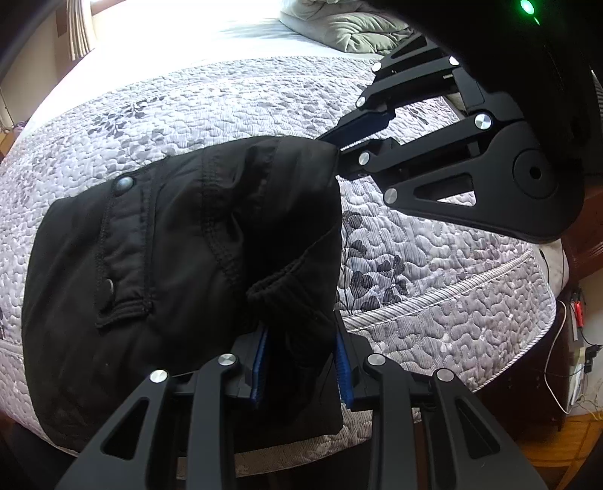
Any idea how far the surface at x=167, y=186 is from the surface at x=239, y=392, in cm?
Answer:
Looks like 10.2 cm.
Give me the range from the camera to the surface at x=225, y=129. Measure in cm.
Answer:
It's about 29.0 cm away.
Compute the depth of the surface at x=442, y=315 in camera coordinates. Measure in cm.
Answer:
Somewhere near 24.0 cm.
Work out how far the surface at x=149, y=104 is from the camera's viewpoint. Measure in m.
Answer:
Close to 0.316 m.
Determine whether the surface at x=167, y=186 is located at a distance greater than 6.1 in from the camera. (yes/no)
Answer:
no
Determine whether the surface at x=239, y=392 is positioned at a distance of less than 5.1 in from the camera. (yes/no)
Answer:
yes
